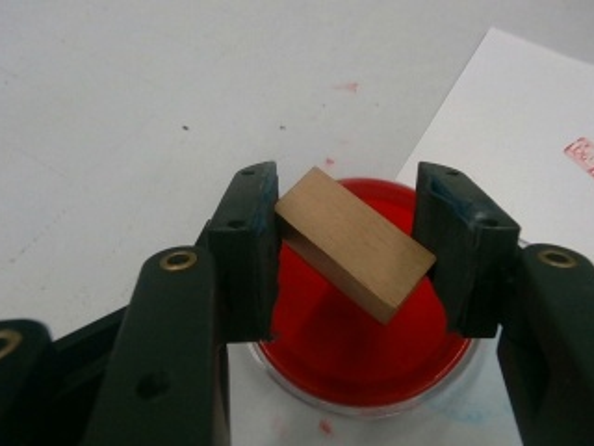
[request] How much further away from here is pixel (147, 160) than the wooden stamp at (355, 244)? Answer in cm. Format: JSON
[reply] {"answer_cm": 9.0}
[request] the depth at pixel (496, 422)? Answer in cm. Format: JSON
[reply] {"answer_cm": 11.8}
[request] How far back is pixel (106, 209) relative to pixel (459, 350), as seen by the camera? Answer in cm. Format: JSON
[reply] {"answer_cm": 5.3}
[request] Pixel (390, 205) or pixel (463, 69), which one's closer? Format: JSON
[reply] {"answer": "pixel (390, 205)"}
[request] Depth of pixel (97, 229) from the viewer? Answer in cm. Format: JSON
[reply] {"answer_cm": 16.3}
